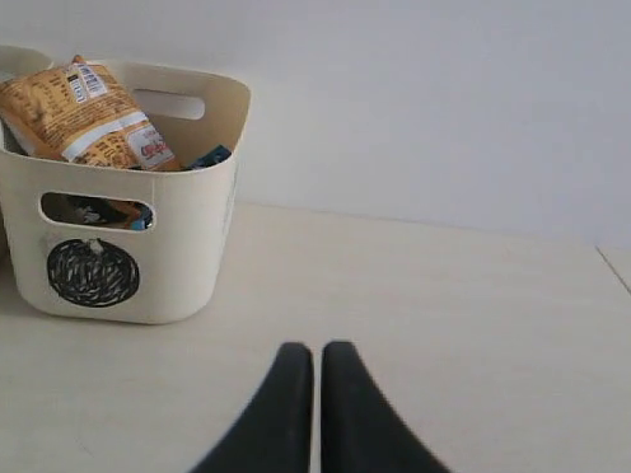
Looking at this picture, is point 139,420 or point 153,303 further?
point 153,303

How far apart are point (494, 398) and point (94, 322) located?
12.59 inches

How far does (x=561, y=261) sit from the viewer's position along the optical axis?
691mm

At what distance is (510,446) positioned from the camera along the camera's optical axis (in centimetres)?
44.6

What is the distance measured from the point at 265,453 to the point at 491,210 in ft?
2.18

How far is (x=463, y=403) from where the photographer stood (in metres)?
0.48

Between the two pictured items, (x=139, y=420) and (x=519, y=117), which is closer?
(x=139, y=420)

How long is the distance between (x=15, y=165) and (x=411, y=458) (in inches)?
16.40

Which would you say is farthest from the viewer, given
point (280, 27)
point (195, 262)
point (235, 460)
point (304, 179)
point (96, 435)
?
point (304, 179)

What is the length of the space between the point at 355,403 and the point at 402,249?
587 mm

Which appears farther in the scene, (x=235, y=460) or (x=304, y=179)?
(x=304, y=179)

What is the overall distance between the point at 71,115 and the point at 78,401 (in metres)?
0.22

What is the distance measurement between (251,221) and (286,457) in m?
0.61

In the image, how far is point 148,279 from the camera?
478 mm

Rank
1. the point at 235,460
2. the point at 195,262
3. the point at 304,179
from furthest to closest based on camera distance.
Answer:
the point at 304,179 → the point at 195,262 → the point at 235,460

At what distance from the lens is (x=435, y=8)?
0.59 m

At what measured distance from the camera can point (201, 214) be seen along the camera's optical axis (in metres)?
0.46

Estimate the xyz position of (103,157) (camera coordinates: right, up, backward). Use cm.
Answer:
(-16.8, 6.3, -50.2)

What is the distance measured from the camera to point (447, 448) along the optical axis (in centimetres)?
43.8

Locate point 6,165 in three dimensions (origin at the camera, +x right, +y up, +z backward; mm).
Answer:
(-209, 48, -431)

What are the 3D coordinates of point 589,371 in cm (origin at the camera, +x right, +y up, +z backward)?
(23.0, -11.3, -53.0)

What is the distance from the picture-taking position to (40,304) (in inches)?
19.65

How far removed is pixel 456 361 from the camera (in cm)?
51.9
